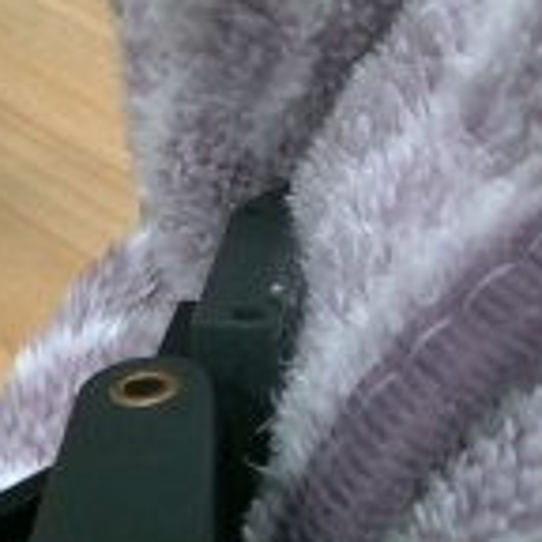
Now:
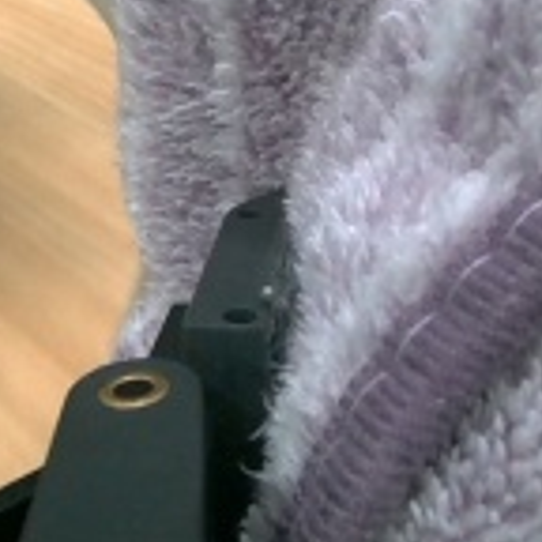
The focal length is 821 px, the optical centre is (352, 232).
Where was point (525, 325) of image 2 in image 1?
moved
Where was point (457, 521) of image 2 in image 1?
moved
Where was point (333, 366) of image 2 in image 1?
moved
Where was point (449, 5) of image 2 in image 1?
moved
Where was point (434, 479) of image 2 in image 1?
moved
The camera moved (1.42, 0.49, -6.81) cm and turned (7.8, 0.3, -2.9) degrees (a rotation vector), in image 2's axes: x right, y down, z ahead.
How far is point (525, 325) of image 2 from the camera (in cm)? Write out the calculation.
In image 1: it moved, so can't triangulate
Estimated depth ≈ 6.8 cm
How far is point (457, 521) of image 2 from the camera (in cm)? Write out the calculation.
In image 1: it moved, so can't triangulate
Estimated depth ≈ 6.8 cm
